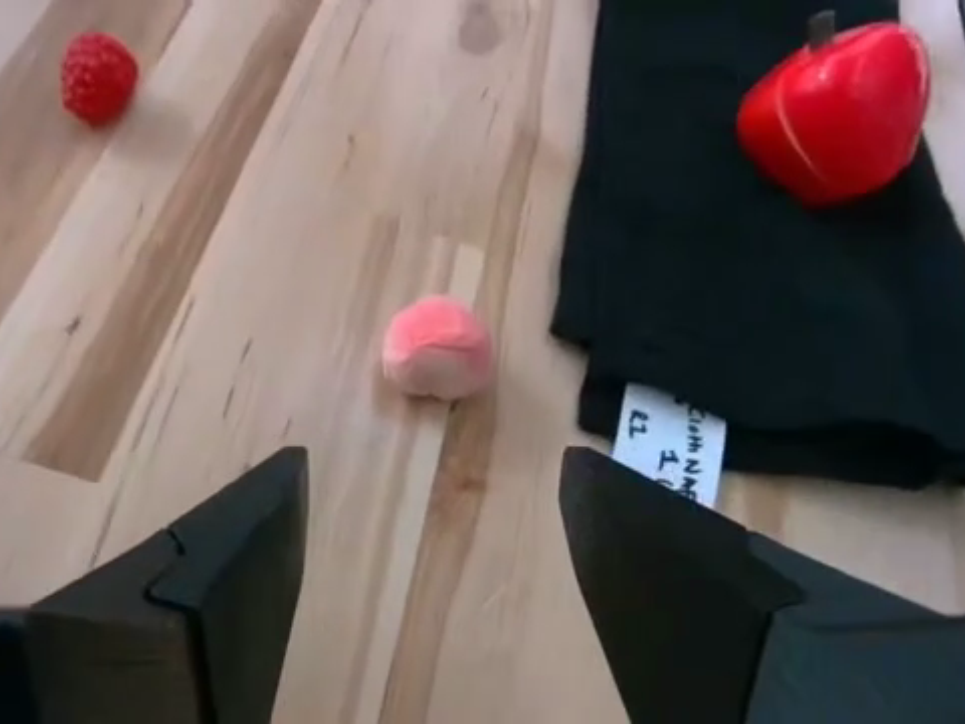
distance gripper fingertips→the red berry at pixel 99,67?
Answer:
17.9 cm
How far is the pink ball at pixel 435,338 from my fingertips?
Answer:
7.3 cm
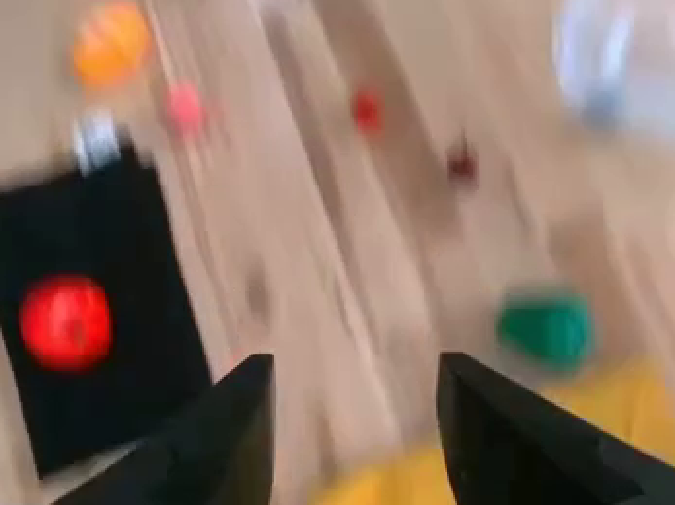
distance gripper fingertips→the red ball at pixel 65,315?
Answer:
36.1 cm
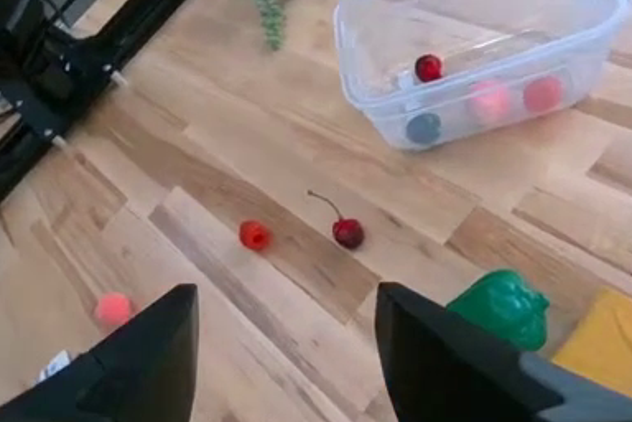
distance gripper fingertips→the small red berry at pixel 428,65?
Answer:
37.4 cm
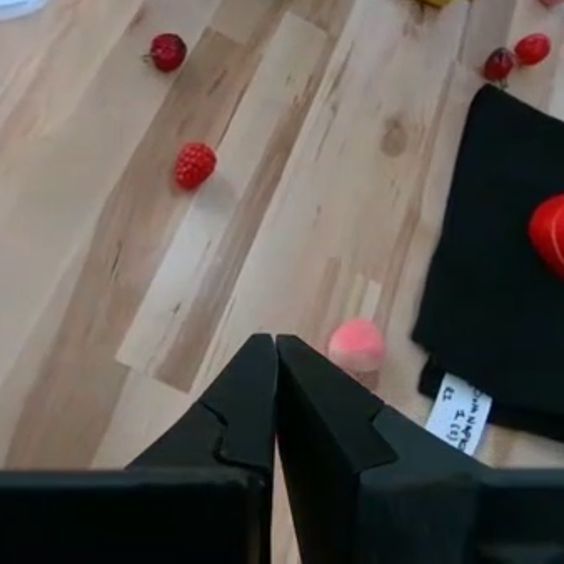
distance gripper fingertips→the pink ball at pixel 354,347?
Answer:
20.4 cm
